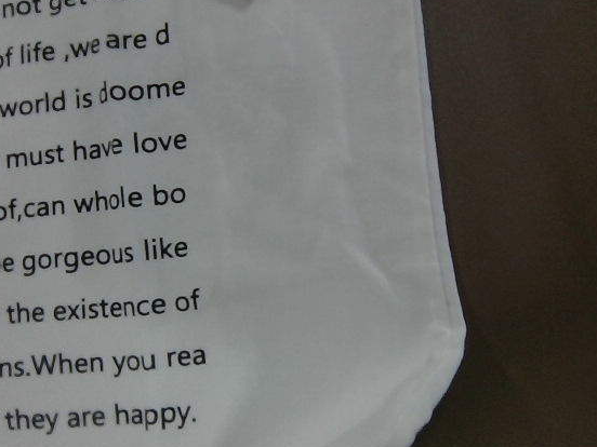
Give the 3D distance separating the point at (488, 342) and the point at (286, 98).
12.6 centimeters
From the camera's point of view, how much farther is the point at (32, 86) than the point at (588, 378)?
3.3 centimeters
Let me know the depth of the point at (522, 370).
19.0 centimeters
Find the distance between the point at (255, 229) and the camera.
20.5 centimeters
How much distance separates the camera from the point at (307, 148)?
20.4 centimeters
